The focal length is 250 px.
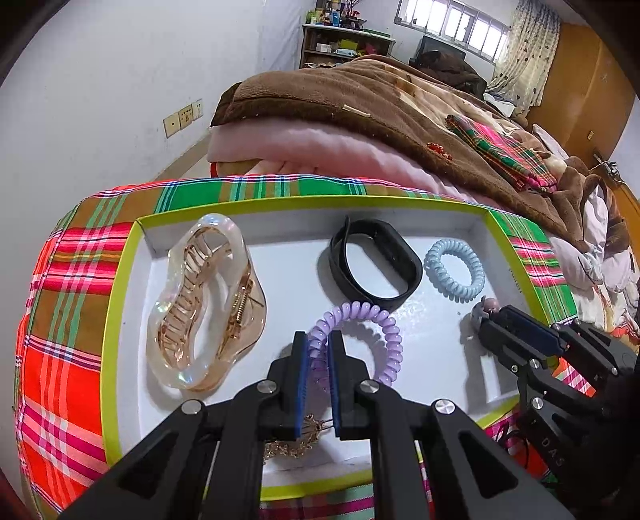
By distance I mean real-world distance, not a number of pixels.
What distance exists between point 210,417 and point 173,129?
1119 mm

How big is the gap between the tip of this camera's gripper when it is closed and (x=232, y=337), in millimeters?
46

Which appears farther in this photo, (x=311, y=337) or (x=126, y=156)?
(x=126, y=156)

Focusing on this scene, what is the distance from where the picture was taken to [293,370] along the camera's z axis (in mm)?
89

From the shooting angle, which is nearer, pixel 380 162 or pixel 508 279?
pixel 508 279

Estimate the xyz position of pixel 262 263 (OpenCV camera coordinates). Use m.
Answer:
(-0.035, -0.007, 0.156)

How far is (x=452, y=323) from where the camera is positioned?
148 mm

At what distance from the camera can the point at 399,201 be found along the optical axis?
0.163 meters

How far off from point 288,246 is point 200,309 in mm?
72

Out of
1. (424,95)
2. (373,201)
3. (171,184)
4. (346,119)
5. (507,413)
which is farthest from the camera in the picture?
(424,95)

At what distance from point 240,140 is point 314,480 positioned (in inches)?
15.49

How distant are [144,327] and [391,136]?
357 mm

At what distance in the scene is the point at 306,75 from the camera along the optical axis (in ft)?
1.079

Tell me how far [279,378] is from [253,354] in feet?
0.147

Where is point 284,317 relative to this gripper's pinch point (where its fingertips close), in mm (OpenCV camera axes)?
(-18, -11, 9)

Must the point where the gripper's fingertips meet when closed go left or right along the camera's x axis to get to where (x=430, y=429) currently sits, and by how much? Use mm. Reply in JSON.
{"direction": "right", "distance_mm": 36}

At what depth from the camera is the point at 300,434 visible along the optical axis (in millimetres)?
65

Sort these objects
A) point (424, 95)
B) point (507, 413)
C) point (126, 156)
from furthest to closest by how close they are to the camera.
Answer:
point (126, 156) > point (424, 95) > point (507, 413)

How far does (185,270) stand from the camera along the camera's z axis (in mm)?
110

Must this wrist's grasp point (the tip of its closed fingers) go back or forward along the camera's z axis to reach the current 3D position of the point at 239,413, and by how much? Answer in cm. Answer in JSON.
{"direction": "back", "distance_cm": 6.7}

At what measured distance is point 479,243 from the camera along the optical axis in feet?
0.616

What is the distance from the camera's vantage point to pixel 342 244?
0.497ft

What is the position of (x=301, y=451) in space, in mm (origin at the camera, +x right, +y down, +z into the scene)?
(-7, 87, 99)

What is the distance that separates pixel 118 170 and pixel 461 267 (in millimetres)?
985

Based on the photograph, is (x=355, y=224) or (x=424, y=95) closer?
(x=355, y=224)

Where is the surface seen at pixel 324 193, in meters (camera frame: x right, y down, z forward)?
(0.007, -0.067, 0.194)

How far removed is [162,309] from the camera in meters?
0.098
